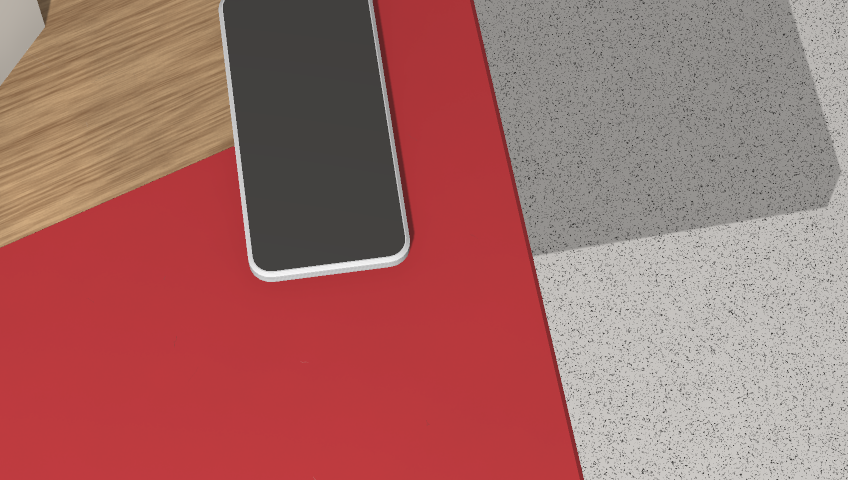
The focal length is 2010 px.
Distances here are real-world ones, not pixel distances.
What's the as-the-crow-flies distance from the spot at column 429, row 234 to the spot at column 778, row 71?
Answer: 1073 millimeters
How far is the spot at column 712, row 413 away from the spot at column 337, row 151?
Answer: 926 millimeters
Can you measure the spot at column 371, row 42 to the spot at column 766, row 104?
Answer: 1024 millimeters
